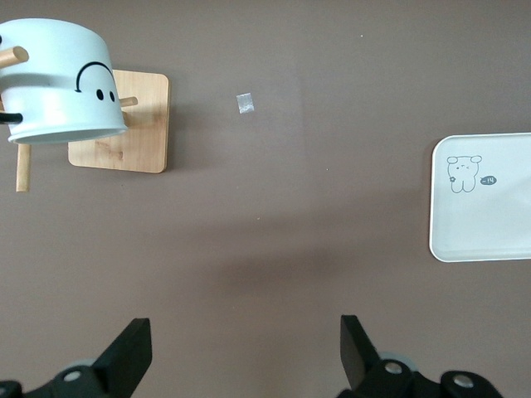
Q: Destination is the wooden peg at 13,55. Moving the small pale scrap at 246,105 there: closer to the camera or farther from the camera? Answer in JSON.
A: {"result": "closer"}
Q: In the camera view, which horizontal direction from the wooden peg at 13,55 is the gripper in? Answer in JSON.
A: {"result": "right"}
Q: Looking across the image horizontally, which side of the gripper fingers is the small pale scrap at 246,105 on? Answer in JSON.
A: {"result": "left"}
